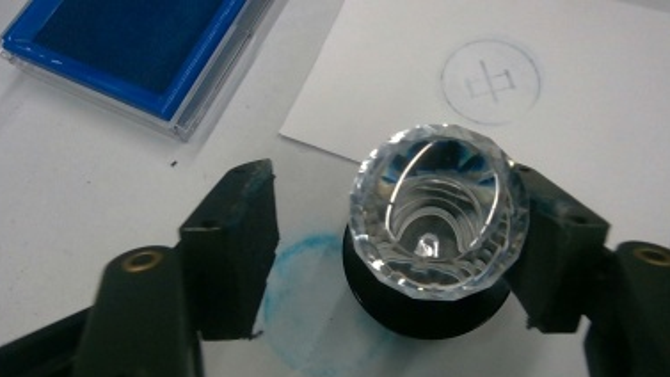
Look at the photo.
Operator: Does moving the round stamp seen at (491, 82) to the image centre require increasing its x-coordinate?
Robot: no
Operator: Which vertical edge of the frame is the closest one to the round stamp seen at (491, 82), right or left?
Robot: right
